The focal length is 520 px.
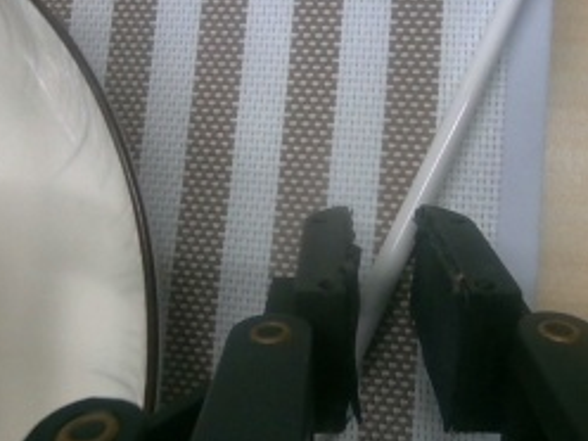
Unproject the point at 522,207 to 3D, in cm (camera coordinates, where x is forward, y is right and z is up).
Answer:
(10.8, 5.0, 0.3)

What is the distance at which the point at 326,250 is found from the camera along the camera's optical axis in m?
0.08

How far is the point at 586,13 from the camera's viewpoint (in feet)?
0.41

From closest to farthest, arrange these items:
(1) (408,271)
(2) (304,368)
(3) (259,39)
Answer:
(2) (304,368) < (1) (408,271) < (3) (259,39)

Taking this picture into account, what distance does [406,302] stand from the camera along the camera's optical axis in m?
0.11

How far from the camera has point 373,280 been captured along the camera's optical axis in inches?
3.91

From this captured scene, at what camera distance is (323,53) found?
0.12 meters

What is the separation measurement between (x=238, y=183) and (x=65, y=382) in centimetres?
5.7

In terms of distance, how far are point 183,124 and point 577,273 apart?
102 millimetres

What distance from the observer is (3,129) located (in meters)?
0.12

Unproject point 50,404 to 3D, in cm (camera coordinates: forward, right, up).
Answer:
(11.7, -5.3, -4.0)

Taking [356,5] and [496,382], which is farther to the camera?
[356,5]

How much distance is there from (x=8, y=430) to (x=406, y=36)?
12.5 cm

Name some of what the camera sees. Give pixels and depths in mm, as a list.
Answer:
- white chopstick (468,88): 110 mm

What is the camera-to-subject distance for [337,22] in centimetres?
11.8

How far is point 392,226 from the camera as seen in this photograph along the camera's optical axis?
0.11 meters

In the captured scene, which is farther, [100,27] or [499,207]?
[100,27]
